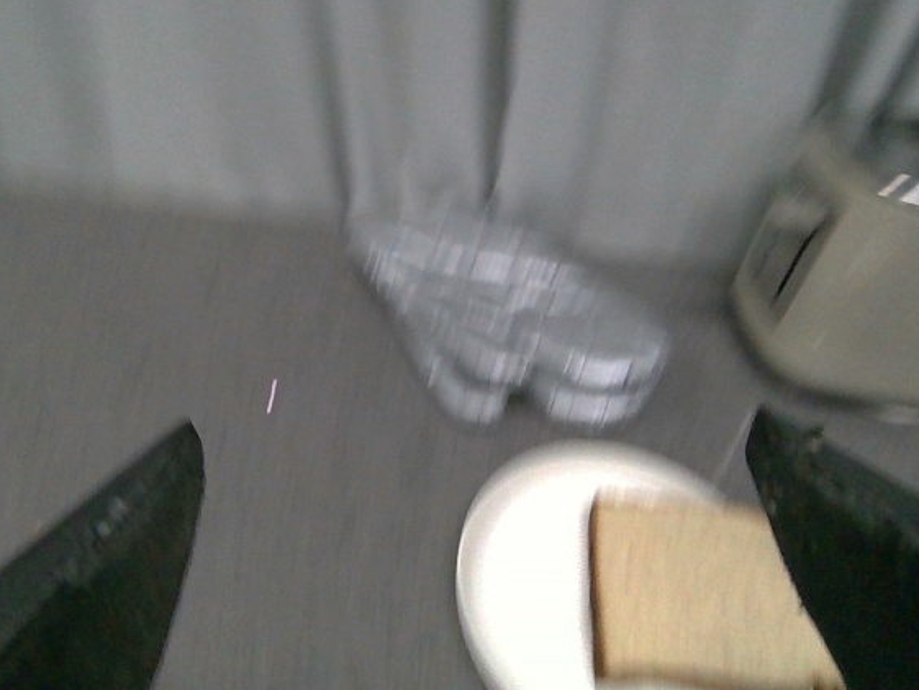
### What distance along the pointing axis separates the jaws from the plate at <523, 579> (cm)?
Roughly 16.8 centimeters.

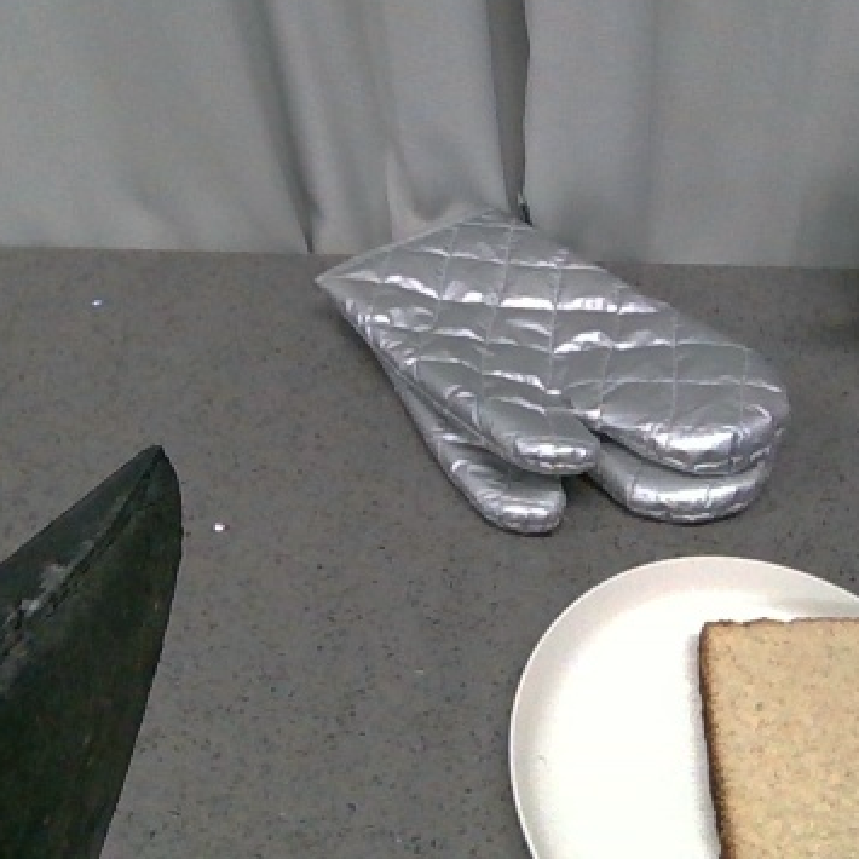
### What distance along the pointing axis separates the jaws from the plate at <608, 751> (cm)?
Roughly 15.8 centimeters.

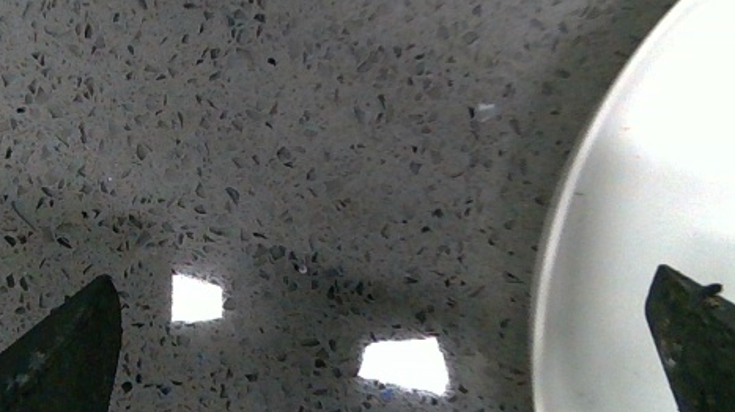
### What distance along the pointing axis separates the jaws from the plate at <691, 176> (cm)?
Roughly 3.4 centimeters.

